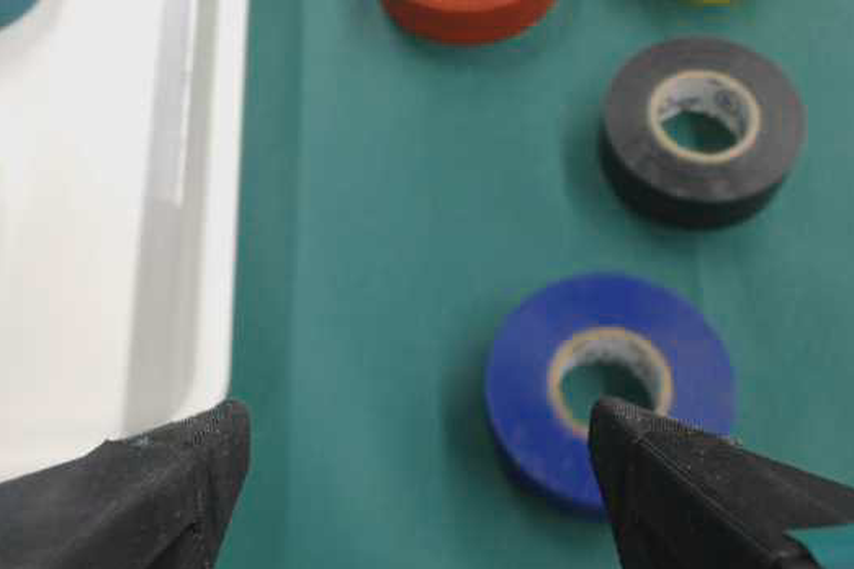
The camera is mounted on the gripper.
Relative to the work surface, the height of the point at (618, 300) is 0.7 inches.
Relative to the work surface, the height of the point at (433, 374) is 0.0 inches.
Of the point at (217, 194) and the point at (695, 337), the point at (217, 194) is higher.
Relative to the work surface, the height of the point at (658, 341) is 0.7 inches.
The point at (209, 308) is 1.6 inches above the work surface.
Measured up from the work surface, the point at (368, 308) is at 0.0 inches.
